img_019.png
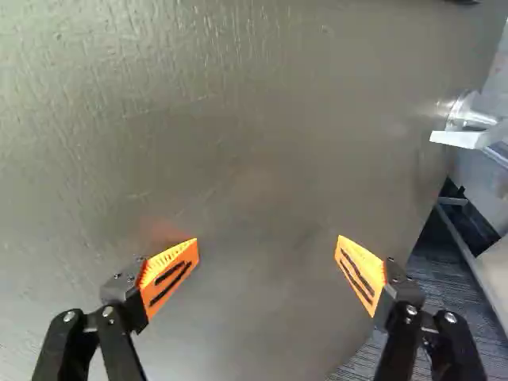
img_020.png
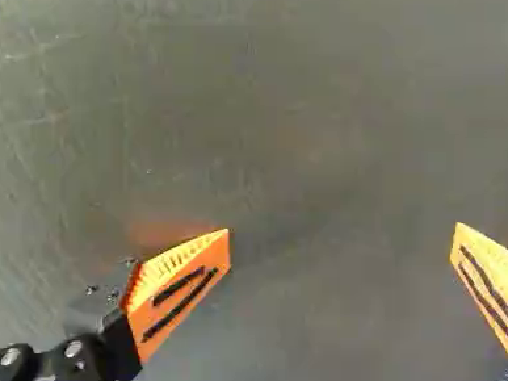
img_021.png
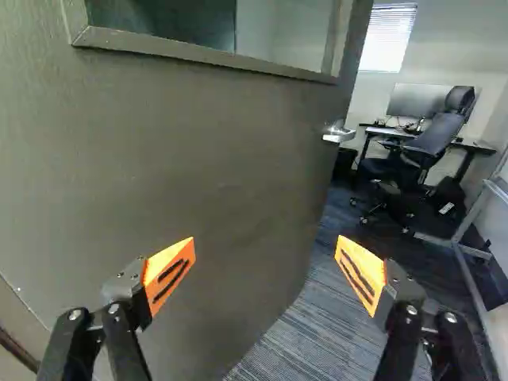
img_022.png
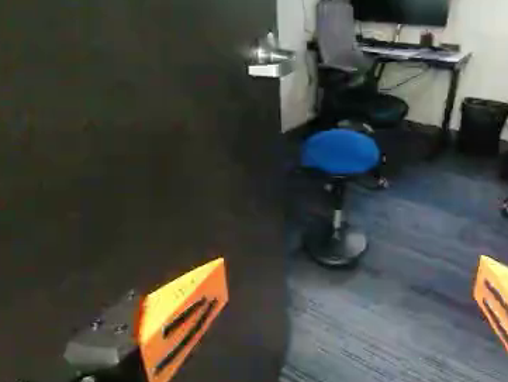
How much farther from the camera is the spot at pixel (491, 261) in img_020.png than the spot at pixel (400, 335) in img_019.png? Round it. 4 cm
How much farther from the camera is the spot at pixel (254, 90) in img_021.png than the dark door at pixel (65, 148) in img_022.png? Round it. 6 cm
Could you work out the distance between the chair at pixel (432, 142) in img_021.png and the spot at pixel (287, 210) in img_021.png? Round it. 175 cm
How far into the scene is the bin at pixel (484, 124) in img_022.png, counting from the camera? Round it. 225 cm
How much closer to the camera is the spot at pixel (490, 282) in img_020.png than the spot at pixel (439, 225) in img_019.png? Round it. 130 cm
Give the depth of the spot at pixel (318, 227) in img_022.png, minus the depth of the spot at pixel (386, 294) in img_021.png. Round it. 157 cm
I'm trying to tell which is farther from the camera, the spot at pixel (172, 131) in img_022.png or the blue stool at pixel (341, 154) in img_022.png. the blue stool at pixel (341, 154) in img_022.png
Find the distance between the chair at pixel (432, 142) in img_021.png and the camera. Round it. 162 cm
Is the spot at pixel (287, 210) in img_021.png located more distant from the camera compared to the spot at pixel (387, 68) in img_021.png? no
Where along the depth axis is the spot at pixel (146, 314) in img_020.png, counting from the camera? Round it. 14 cm
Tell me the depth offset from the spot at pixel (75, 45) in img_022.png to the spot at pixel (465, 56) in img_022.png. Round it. 182 cm
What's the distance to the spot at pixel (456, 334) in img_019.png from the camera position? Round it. 9 cm
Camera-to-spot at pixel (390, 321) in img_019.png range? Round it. 11 cm
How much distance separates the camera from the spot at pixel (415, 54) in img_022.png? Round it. 220 cm
